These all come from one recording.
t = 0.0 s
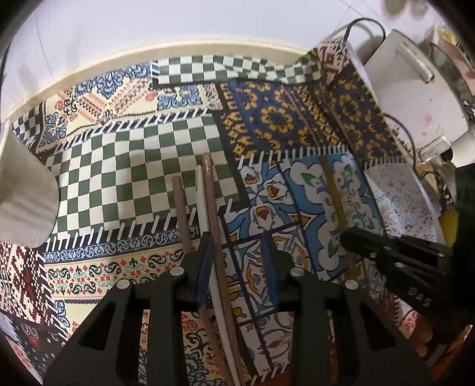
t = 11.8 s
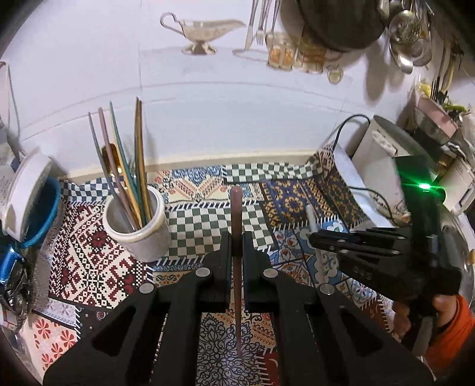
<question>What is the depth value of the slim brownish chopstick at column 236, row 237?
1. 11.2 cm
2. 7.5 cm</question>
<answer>1.</answer>
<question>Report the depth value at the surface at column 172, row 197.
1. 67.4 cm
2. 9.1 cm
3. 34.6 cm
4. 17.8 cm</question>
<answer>3.</answer>
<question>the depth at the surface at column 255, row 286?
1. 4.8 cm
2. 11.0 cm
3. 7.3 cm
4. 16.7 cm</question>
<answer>3.</answer>
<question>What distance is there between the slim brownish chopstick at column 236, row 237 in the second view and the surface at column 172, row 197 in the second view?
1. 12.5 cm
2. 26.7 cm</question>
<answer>2.</answer>
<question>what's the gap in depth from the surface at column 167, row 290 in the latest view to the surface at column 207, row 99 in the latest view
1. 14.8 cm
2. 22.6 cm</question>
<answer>2.</answer>
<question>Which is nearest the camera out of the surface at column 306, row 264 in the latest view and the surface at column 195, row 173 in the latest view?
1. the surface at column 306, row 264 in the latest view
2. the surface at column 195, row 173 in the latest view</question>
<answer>1.</answer>
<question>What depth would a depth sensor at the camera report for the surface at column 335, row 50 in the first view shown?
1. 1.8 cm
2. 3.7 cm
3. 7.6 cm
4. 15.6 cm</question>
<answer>4.</answer>
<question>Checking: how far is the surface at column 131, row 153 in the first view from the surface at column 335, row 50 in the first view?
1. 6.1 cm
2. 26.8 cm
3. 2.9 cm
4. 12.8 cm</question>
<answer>2.</answer>
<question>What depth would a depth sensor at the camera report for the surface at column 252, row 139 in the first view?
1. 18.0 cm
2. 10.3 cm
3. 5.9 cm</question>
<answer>1.</answer>
